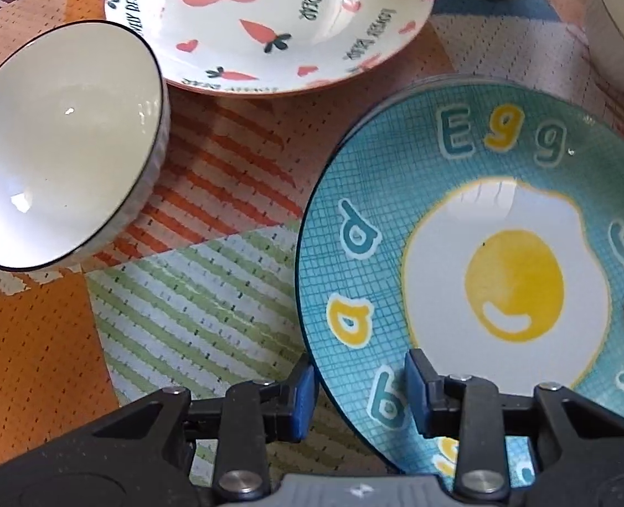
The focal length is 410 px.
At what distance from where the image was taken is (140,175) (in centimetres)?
14.6

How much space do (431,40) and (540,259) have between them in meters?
0.160

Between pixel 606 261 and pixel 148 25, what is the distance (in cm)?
29.0

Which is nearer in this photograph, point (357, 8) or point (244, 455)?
point (244, 455)

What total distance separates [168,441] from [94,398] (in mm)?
146

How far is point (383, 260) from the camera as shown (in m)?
0.173

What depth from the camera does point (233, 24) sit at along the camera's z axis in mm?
222

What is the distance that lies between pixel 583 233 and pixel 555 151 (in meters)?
0.045

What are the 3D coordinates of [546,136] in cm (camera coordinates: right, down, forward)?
(11.7, -6.1, 17.9)

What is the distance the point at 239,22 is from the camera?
0.222 metres

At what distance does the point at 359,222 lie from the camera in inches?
6.71

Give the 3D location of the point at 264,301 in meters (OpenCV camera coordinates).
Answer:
(-0.023, 0.023, 0.202)

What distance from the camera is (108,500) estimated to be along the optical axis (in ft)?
0.171

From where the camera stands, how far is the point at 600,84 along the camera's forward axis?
0.246 meters

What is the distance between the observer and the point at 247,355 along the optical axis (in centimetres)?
19.6

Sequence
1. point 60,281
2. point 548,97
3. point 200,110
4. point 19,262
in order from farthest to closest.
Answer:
point 200,110, point 60,281, point 548,97, point 19,262

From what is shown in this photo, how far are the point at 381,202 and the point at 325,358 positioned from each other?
0.234 feet

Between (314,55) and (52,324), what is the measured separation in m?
0.209

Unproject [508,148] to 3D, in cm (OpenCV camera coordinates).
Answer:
(9.6, -5.3, 18.4)

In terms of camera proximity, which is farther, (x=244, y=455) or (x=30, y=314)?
(x=30, y=314)

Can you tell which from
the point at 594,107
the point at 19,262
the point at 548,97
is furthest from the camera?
the point at 594,107

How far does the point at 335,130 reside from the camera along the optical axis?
8.69 inches
